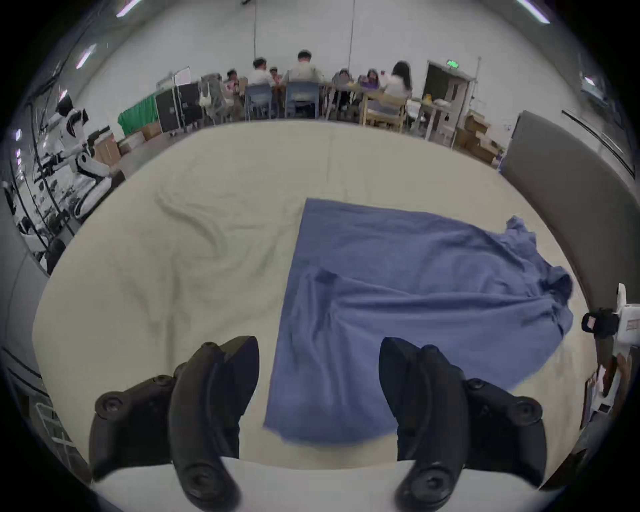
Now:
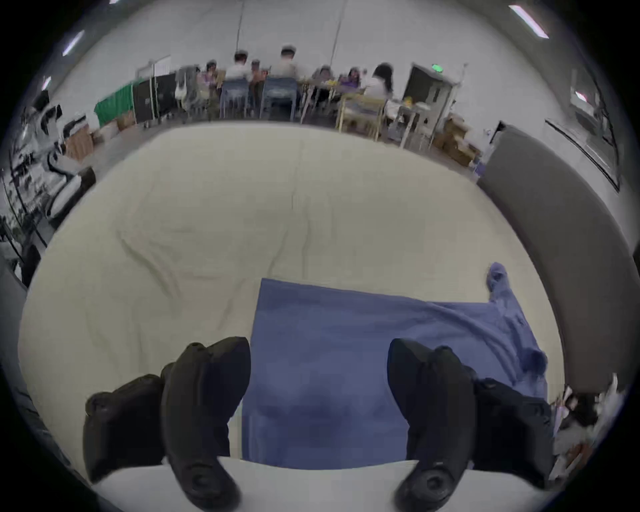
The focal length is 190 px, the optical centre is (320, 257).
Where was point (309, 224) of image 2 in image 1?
[344, 189]
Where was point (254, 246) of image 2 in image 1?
[295, 203]
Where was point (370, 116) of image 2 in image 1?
[392, 115]
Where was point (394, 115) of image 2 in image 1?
[415, 115]
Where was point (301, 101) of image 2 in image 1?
[323, 105]
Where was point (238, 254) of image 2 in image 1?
[281, 209]
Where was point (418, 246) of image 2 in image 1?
[445, 211]
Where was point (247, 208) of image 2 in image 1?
[287, 178]
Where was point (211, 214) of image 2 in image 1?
[254, 183]
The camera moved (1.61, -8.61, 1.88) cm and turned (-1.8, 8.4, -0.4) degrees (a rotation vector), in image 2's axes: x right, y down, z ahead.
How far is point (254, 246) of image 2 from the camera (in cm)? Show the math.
Same point in image 1: (295, 203)
Lens distortion: small
Corrected for the turn = (295, 203) rotated by (1.8, -8.4, 0.4) degrees = (266, 194)
Shift in y = 194 − 246 = -52 px
Pixels from centre = 194 − 257 = -63 px
Depth = (focal length × move down − pixels from centre × move ahead) / shift = (190 × (-8.61) − (-63) × 1.88) / (-52) = (-1635.9 − (-118.44)) / (-52) = -1517.46 / (-52) = 29.2 cm
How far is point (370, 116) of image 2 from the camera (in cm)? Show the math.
Same point in image 1: (392, 115)
Lens distortion: too large to triangulate
Depth ≈ 193.2 cm
